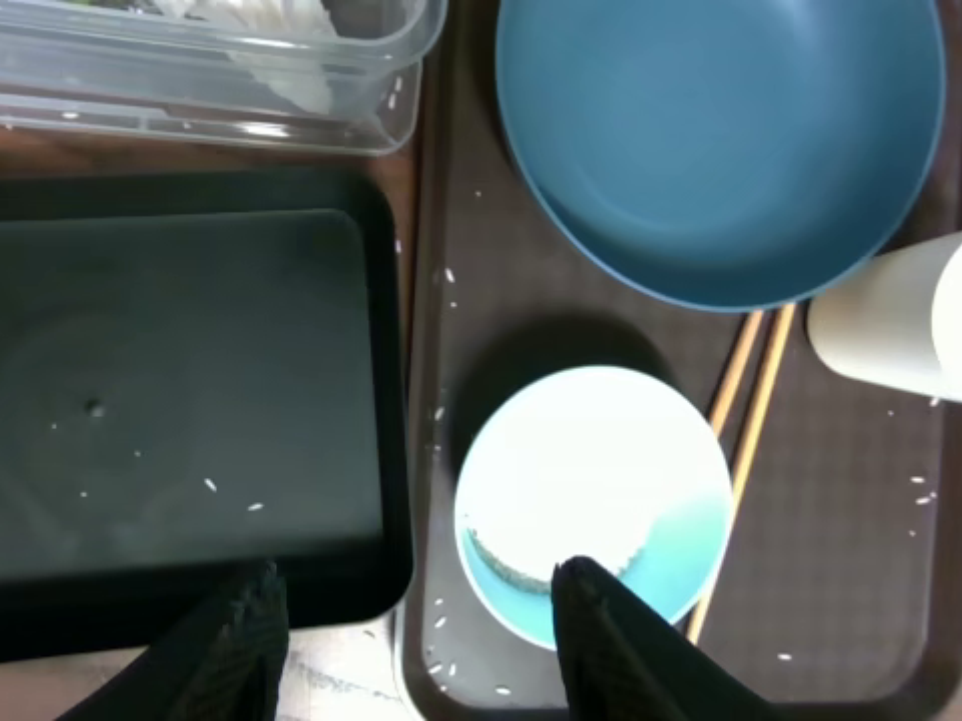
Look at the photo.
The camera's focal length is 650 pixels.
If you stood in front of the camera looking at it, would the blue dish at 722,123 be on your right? No.
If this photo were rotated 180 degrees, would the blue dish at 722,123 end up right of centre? No.
